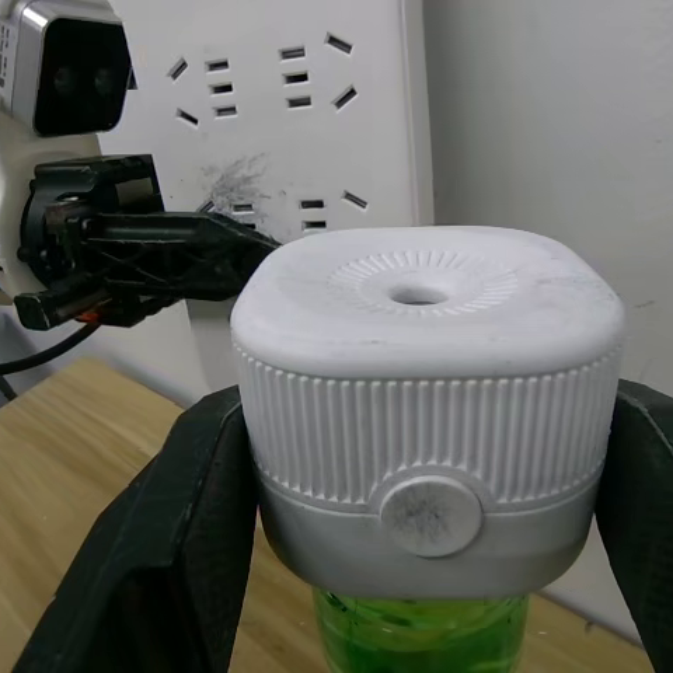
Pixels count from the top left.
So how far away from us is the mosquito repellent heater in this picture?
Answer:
About 6.6 cm.
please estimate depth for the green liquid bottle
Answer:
About 8.5 cm.
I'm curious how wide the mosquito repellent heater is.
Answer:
About 5.0 cm.
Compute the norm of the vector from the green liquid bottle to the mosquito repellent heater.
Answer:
About 4.1 cm.
